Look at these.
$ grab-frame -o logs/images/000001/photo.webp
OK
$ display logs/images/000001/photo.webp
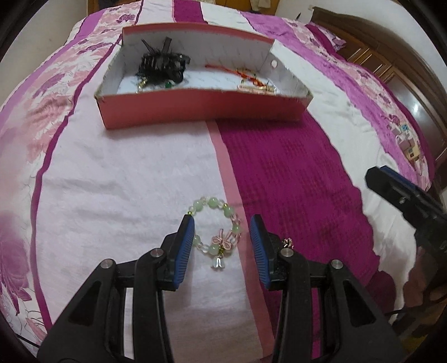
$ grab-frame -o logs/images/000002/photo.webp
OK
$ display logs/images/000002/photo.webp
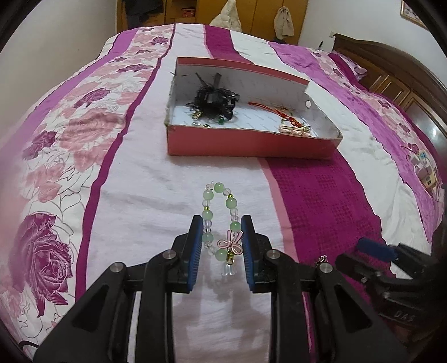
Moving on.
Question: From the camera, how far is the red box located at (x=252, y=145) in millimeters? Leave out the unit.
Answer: 210

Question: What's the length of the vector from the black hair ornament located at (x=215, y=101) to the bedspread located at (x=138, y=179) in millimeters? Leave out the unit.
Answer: 164

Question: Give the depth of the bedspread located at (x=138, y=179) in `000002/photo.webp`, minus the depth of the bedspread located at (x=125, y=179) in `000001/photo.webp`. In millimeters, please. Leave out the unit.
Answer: 44

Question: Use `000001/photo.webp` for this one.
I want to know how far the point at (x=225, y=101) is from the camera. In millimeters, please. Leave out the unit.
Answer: 167

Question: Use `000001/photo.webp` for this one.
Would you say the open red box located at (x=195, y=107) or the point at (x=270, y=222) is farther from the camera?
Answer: open red box located at (x=195, y=107)

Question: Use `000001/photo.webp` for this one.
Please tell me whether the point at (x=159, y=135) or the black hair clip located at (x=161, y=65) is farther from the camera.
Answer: black hair clip located at (x=161, y=65)

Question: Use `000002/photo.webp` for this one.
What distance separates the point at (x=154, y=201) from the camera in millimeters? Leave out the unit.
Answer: 165

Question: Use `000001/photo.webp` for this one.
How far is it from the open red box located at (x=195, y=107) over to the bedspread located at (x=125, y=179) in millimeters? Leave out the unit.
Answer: 99

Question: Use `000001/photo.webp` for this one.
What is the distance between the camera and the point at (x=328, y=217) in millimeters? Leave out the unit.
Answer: 154

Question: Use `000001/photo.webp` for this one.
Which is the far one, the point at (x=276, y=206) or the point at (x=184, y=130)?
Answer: point at (x=184, y=130)

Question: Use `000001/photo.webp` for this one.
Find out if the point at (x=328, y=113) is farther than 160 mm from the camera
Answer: yep

